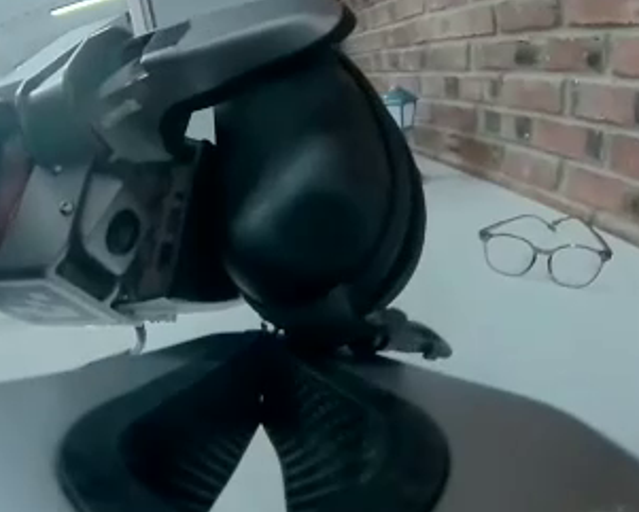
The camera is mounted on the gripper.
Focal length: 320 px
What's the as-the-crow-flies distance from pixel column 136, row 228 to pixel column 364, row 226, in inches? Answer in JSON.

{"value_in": 3.6}

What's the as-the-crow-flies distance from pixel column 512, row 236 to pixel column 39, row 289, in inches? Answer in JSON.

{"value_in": 19.1}

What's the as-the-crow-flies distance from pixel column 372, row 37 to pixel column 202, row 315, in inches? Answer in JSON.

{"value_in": 30.6}

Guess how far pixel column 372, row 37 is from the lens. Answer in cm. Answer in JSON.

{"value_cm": 71.2}

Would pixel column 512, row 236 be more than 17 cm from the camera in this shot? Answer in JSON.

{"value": true}

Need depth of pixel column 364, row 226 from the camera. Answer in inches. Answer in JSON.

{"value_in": 4.4}

